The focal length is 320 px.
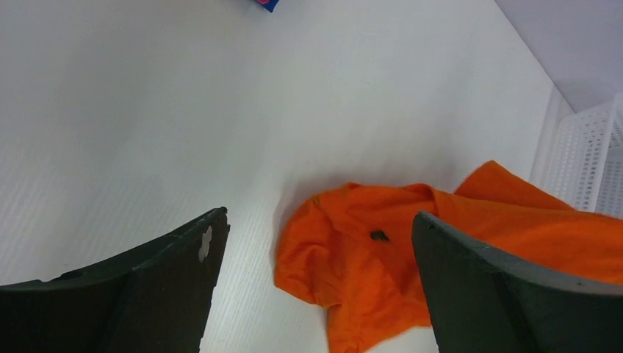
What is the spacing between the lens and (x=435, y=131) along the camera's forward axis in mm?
484

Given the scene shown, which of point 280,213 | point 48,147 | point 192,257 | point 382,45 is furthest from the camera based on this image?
point 382,45

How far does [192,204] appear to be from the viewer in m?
0.301

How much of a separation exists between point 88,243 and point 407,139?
0.387 meters

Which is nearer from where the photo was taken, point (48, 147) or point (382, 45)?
point (48, 147)

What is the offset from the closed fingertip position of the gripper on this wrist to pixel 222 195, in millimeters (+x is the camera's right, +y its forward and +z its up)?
(-94, 166, 0)

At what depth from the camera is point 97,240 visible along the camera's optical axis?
0.261 meters

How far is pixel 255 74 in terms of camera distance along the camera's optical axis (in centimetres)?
32.9

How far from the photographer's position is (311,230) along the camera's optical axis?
354 mm

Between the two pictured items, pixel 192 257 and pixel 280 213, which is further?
pixel 280 213

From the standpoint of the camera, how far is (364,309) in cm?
40.0

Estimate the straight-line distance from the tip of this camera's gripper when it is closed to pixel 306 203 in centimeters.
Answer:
19.5

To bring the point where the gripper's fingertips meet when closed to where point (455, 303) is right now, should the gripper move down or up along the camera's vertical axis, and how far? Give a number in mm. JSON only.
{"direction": "down", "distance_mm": 21}

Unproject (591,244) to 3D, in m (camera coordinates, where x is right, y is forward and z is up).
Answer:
(0.264, 0.302, -0.065)

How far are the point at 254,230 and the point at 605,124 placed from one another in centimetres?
72.9

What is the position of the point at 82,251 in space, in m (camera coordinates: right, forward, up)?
(-0.191, 0.256, -0.061)

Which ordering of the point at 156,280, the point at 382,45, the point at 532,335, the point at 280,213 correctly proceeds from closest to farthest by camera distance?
the point at 532,335
the point at 156,280
the point at 280,213
the point at 382,45

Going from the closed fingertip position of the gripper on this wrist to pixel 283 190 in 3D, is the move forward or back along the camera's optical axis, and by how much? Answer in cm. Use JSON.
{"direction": "forward", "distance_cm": 20.1}

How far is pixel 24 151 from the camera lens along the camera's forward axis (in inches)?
9.25

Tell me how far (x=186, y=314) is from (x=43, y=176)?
21.9 cm

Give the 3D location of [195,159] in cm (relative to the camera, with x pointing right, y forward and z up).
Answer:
(-11.5, 30.0, 1.6)

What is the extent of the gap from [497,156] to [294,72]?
0.434 metres

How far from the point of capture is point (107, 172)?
0.863ft

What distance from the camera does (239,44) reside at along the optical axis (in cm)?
31.8

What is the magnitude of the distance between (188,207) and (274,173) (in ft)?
0.306

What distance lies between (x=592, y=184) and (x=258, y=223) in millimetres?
647

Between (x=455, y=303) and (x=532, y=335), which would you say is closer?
(x=532, y=335)
